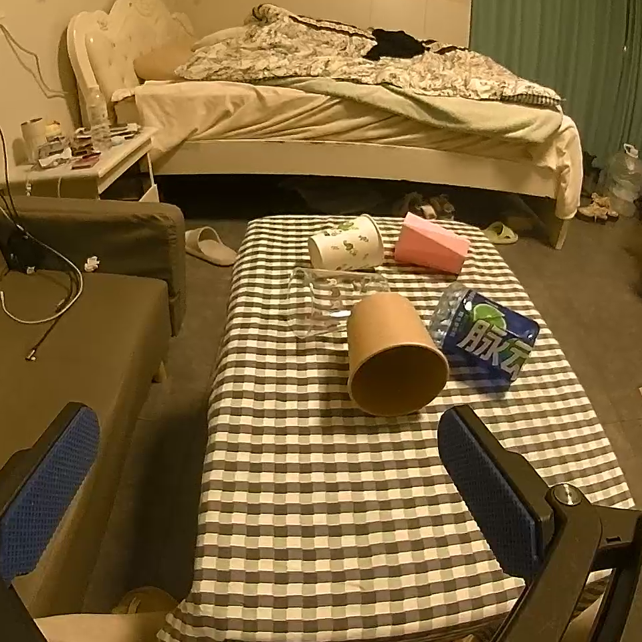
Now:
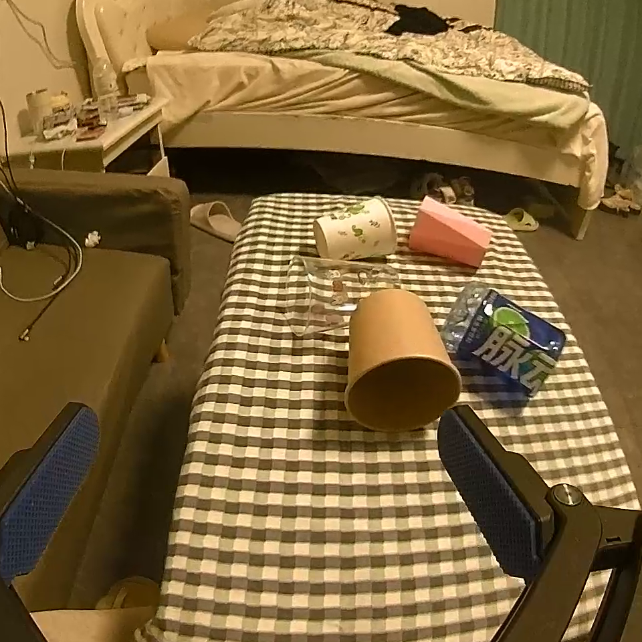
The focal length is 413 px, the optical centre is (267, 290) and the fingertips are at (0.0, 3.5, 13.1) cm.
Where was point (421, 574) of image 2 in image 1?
[427, 535]
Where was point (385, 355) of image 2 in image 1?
[381, 344]
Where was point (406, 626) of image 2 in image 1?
[419, 582]
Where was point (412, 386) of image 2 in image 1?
[406, 373]
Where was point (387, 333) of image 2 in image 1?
[381, 327]
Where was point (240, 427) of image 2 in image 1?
[256, 418]
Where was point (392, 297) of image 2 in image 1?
[383, 299]
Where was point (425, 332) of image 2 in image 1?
[414, 324]
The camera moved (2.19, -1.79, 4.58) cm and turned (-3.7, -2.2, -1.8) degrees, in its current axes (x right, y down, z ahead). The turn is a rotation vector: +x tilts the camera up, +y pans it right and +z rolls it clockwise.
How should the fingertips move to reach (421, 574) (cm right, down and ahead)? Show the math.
Match in image 1: (427, 535)
Lens distortion: too large to triangulate
Depth by eye ≈ 21.3 cm
Right of the camera ≈ 10.3 cm
Down from the camera ≈ 19.0 cm
From the fingertips = (right, down, depth) - fingertips = (10.3, 19.0, 21.3) - (0.0, 3.5, 13.1) = (10.3, 15.5, 8.2) cm
Is that point where the fingertips would close? no
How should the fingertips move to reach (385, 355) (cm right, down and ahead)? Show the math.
Match in image 1: (381, 344)
Lens distortion: small
With the camera's turn undone = (381, 344) rotated by (3.7, 2.2, 1.8) degrees = (396, 321)
Shift in y = 321 - 355 = -34 px
Pixels from centre = 321 - 290 = 31 px
Depth = (focal length * move down - pixels from centre * move ahead) / shift = (413 * (-1.79) - 31 * 4.58) / (-34) = (-739.27 - 141.98) / (-34) = -881.25 / (-34) = 25.9 cm
Right of the camera ≈ 7.7 cm
Down from the camera ≈ 4.2 cm
From the fingertips = (right, down, depth) - fingertips = (7.7, 4.2, 25.9) - (0.0, 3.5, 13.1) = (7.7, 0.7, 12.8) cm
Is that point where the fingertips would close? no
